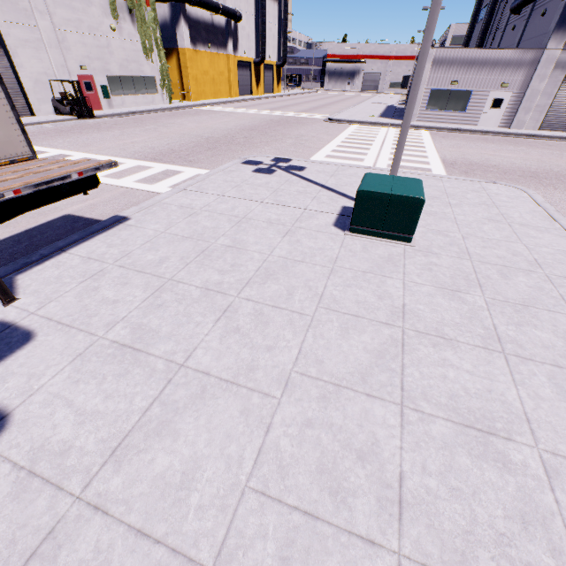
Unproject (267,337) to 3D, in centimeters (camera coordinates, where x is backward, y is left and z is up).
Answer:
(-380, 21, -73)

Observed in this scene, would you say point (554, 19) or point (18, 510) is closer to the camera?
point (18, 510)

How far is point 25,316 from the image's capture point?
3.97m

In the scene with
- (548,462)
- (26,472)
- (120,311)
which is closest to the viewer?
(26,472)

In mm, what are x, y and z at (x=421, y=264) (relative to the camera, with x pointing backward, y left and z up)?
(-5398, -2640, 346)

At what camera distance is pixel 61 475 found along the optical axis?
2.44 meters

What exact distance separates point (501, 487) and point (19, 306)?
6.16 m

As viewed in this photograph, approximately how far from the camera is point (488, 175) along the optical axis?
11.9m

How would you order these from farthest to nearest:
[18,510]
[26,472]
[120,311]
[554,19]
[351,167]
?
[554,19] → [351,167] → [120,311] → [26,472] → [18,510]

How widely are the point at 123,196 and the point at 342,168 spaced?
777 cm

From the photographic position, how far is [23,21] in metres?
17.9

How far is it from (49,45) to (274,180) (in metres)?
22.5

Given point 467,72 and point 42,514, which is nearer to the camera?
point 42,514

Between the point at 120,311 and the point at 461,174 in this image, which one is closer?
the point at 120,311

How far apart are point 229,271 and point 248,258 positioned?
1.82 ft

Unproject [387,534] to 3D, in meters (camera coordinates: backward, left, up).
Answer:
(-2.18, -0.81, -1.94)

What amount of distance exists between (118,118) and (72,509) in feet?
89.6

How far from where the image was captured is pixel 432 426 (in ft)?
9.41

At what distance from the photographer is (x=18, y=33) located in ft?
58.3

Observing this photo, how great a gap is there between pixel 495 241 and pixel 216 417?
22.3 feet

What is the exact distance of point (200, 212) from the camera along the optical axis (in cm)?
711

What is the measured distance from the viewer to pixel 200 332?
3.82m

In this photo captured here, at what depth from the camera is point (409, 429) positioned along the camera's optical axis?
112 inches
